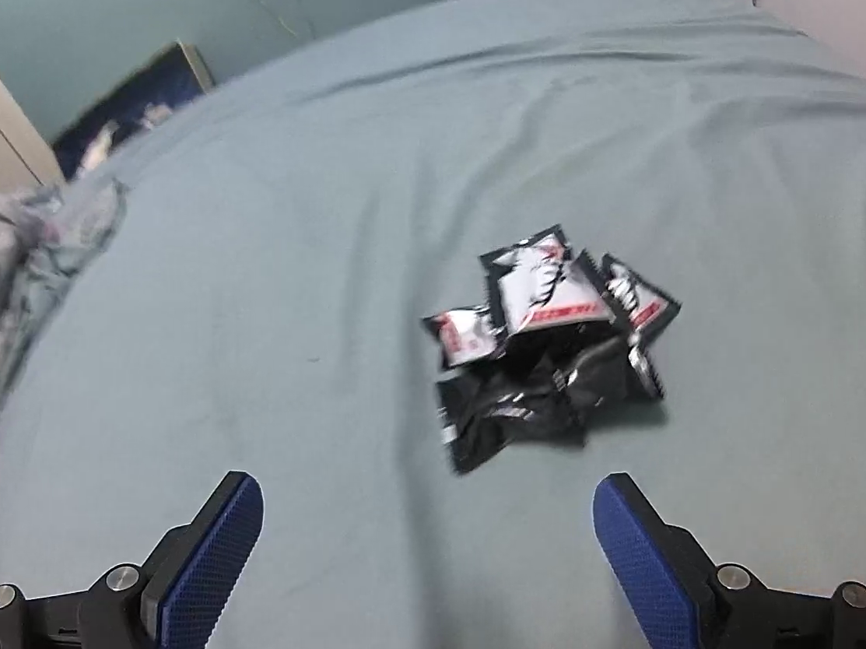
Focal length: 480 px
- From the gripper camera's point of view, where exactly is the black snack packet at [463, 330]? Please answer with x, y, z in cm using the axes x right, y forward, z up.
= (1.7, 25.1, 0.7)
